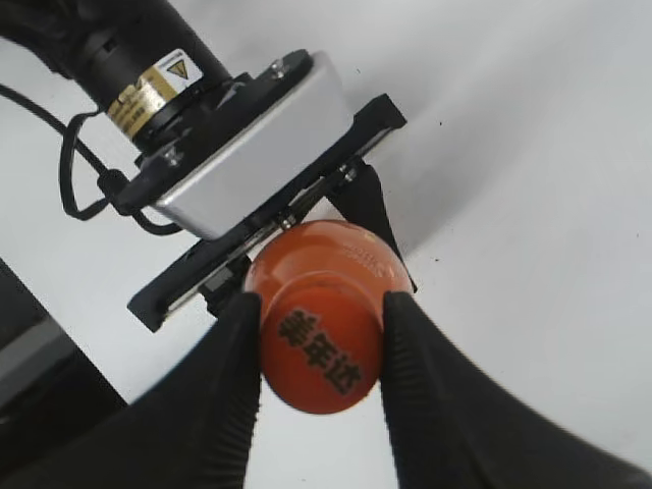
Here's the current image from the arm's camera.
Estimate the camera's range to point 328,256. 0.149 m.
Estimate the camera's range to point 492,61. 0.341 m.
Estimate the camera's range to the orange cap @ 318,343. 0.109 m.
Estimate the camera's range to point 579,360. 0.344 m.
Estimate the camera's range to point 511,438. 0.065 m.
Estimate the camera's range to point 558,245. 0.343 m.
